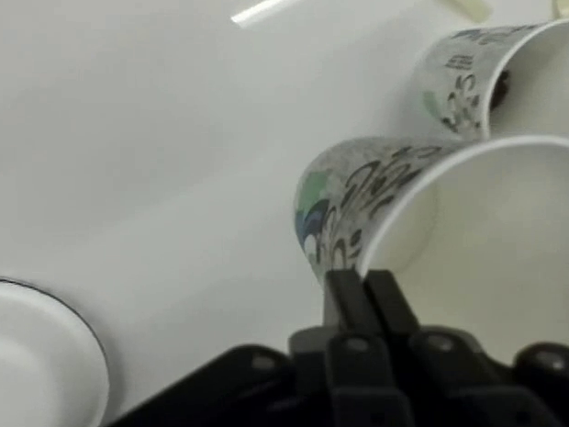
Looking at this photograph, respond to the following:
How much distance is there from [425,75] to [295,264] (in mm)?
154

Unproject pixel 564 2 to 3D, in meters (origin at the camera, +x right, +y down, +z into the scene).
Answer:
(0.184, -0.139, 0.462)

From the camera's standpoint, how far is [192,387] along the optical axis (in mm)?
112

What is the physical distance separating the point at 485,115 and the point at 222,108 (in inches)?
6.34

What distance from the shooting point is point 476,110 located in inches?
14.38

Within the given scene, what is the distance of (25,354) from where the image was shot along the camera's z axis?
0.420 meters

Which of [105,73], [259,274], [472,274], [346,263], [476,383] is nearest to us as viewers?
[476,383]

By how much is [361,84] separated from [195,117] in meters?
0.112

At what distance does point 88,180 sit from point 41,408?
14.9cm

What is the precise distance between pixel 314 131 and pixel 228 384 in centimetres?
34.9

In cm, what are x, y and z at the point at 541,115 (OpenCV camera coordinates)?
(15.9, -6.1, 43.4)

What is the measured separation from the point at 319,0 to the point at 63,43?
158 mm

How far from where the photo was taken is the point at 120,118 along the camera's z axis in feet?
1.365

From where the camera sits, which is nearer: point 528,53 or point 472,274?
point 472,274

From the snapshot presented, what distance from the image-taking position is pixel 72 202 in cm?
42.6

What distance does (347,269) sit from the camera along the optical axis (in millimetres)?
167

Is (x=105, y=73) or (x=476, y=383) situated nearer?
(x=476, y=383)

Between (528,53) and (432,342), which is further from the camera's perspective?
(528,53)

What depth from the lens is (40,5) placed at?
1.259 ft

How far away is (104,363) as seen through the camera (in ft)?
1.491

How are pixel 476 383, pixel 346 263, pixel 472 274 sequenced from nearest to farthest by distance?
pixel 476 383 < pixel 346 263 < pixel 472 274

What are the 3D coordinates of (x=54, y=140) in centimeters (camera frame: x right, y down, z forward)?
(-14.3, -4.5, 41.1)

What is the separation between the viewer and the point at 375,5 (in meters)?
0.434
